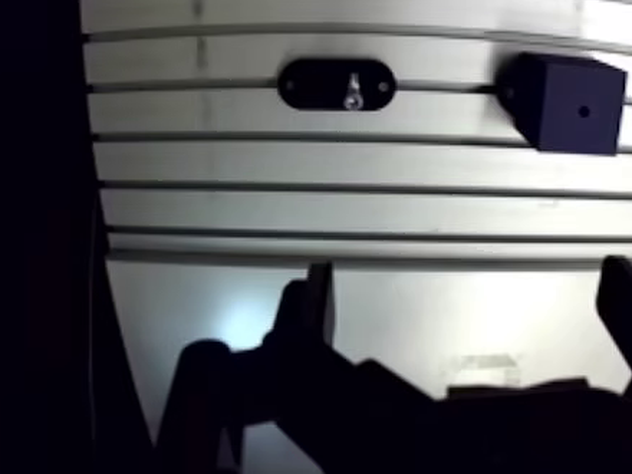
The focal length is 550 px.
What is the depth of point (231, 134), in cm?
51.0
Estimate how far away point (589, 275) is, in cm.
55.9
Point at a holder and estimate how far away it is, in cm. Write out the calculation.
Location: (303, 85)
Edges: (276, 84), (397, 84)
Size in the image = 397 - 276 = 121 px
Real size ≈ 10.7 cm
Depth = focal length * real size / size in the image = 550 * 10.7 / 121 = 48.6 cm
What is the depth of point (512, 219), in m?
0.543
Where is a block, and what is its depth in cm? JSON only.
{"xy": [569, 102], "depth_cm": 42.5}
